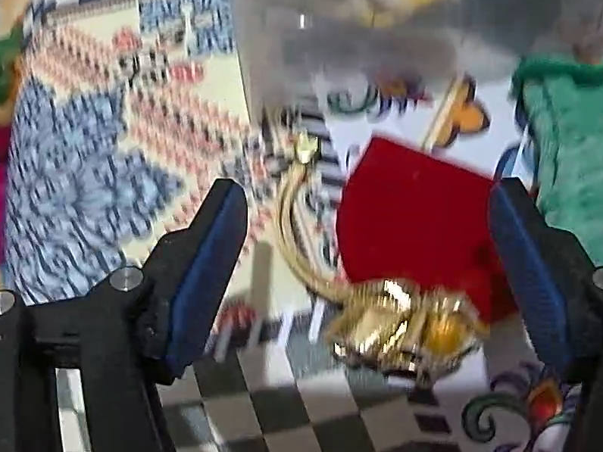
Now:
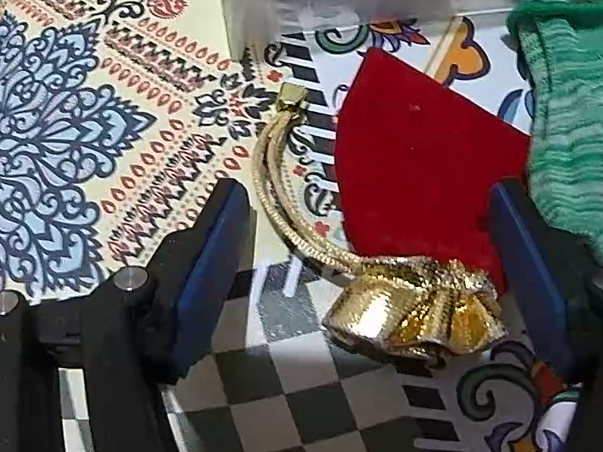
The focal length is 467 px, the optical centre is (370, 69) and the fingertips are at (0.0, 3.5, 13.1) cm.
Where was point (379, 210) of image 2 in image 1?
[385, 259]
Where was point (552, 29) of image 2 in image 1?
[555, 85]
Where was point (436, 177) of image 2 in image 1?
[439, 235]
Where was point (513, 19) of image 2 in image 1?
[517, 78]
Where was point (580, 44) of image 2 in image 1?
[581, 99]
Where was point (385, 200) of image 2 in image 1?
[391, 251]
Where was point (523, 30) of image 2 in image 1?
[527, 86]
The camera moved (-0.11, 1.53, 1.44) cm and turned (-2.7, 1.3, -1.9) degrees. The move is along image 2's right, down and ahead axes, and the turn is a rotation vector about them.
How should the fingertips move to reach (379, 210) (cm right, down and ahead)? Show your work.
Same point in image 1: (385, 259)
Lens distortion: too large to triangulate
Estimated depth ≈ 12.3 cm
Right of the camera ≈ 0.3 cm
Down from the camera ≈ 3.9 cm
Offset = (right, down, depth) − fingertips = (0.3, 3.9, 12.3) − (0.0, 3.5, 13.1) = (0.3, 0.4, -0.8) cm
Is that point where the fingertips would close? yes
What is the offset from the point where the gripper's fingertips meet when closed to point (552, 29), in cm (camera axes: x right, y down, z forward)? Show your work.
Same point in image 1: (555, 85)
Lens distortion: too large to triangulate
Estimated depth ≈ 16.5 cm
Right of the camera ≈ 6.8 cm
Down from the camera ≈ -1.5 cm
Offset = (right, down, depth) − fingertips = (6.8, -1.5, 16.5) − (0.0, 3.5, 13.1) = (6.8, -5.0, 3.4) cm
Is that point where the fingertips would close? no
